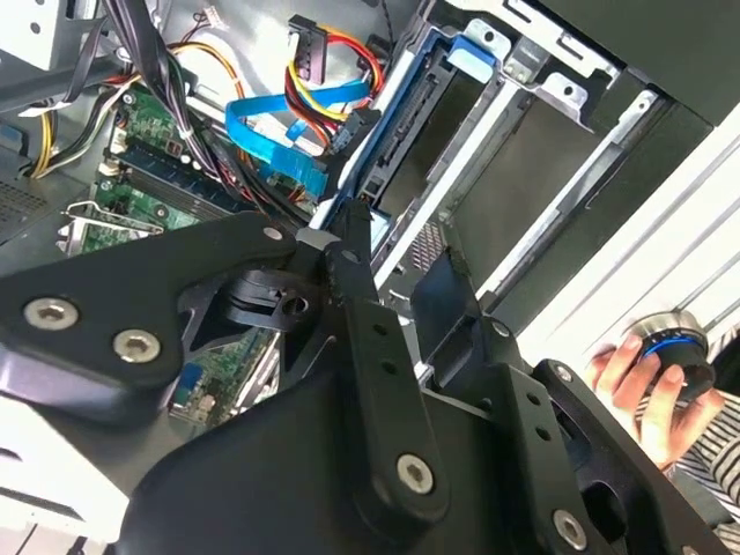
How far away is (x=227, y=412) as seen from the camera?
15.24 inches

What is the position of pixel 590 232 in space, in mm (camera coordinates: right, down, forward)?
(88, -17, 180)

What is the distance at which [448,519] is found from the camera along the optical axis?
2.60 inches

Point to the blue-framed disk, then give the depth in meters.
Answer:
[399,128], 0.184 meters

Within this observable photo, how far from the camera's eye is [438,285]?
0.489 ft

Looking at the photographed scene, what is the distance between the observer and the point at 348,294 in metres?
0.10

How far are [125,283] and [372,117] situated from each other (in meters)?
0.09

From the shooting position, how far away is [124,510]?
5.7 cm

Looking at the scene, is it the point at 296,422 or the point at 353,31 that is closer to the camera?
the point at 296,422

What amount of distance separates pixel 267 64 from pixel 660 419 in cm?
41.3

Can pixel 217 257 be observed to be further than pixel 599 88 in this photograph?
No

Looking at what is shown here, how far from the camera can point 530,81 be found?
0.567ft

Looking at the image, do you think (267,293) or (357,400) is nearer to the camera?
(357,400)

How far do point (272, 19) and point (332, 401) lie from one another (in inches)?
11.73

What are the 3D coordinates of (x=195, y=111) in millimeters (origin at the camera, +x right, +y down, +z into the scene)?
(-123, -117, 326)

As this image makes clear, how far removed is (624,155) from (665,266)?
0.901ft

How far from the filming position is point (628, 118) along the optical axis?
163 millimetres

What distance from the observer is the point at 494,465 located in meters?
0.08
